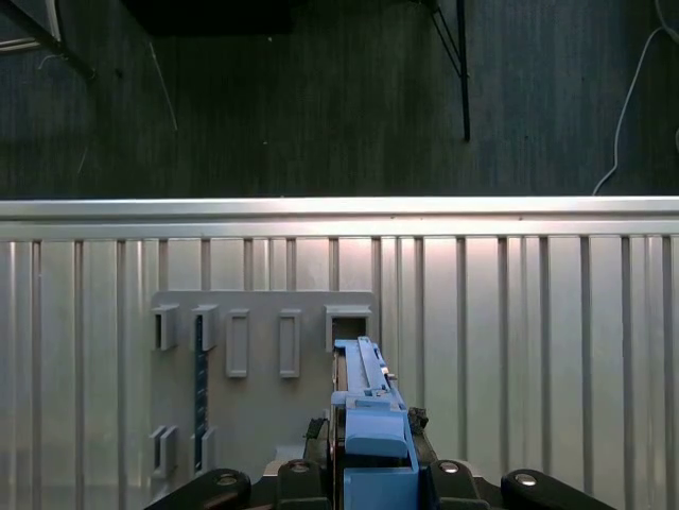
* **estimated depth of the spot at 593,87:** 123.5 cm.
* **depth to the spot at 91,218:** 38.8 cm.
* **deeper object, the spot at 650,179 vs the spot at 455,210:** The spot at 650,179.
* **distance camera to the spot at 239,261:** 38.9 cm.
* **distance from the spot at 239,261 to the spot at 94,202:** 14.6 cm.
